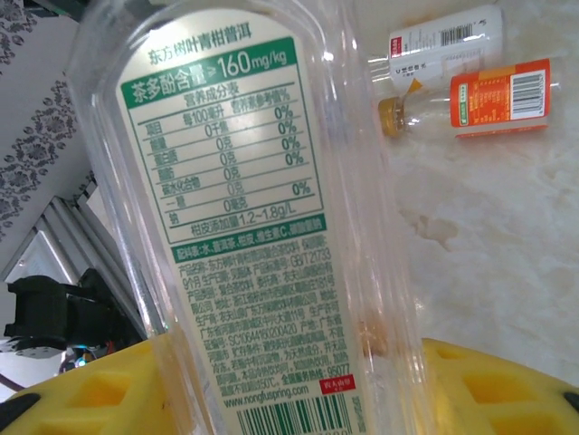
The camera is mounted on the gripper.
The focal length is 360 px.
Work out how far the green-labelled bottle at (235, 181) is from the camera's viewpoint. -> about 5.9cm
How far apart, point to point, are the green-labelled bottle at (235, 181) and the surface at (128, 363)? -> about 4.6cm
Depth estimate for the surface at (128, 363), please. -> about 7.3cm
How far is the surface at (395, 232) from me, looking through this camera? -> about 36.2cm
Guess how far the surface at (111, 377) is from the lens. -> about 7.0cm
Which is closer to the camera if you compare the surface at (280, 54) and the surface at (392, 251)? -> the surface at (280, 54)
